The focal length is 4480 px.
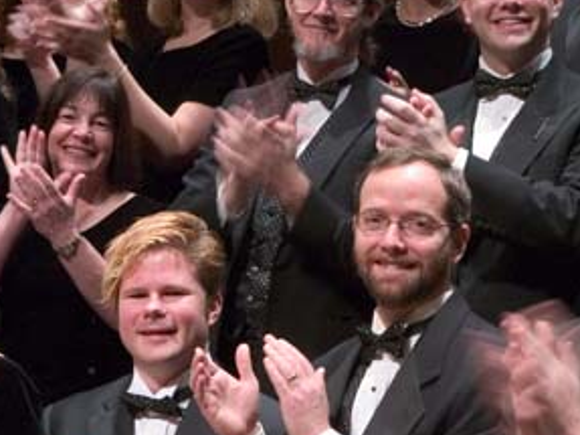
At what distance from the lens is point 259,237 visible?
8.28 meters

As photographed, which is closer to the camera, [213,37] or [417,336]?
[417,336]

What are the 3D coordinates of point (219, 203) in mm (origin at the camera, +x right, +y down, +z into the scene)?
(-133, -27, 8436)

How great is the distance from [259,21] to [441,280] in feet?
9.16

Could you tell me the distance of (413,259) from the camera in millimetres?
6983

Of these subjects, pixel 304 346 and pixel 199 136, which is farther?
pixel 199 136

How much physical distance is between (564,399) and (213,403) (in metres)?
0.97

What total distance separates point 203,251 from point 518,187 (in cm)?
56

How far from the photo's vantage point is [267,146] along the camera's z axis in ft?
26.2

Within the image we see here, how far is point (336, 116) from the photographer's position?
8.46 metres

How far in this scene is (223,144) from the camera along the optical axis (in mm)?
8052

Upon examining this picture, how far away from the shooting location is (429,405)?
6.80m

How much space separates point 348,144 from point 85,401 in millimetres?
918

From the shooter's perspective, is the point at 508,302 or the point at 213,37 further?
the point at 213,37

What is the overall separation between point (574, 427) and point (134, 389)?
1.61 m

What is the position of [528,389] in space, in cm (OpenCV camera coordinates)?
(32, 23, 603)

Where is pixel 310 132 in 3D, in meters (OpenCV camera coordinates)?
(0.04, -0.16, 8.52)

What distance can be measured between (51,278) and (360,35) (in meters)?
0.86

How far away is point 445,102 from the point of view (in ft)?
27.2

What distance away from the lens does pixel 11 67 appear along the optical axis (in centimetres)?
1022

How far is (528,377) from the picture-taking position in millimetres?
6026
